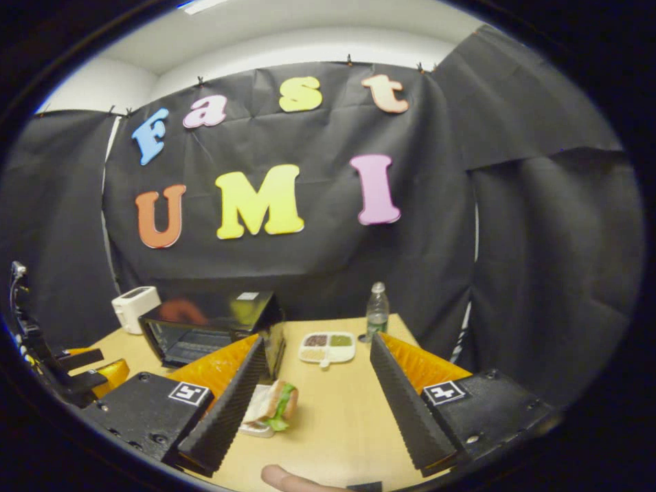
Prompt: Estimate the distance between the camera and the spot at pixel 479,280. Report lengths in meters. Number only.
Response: 0.794

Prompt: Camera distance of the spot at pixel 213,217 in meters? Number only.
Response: 0.822

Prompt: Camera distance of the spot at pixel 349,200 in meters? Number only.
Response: 0.832

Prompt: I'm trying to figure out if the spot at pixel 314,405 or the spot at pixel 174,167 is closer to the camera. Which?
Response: spot at pixel 314,405

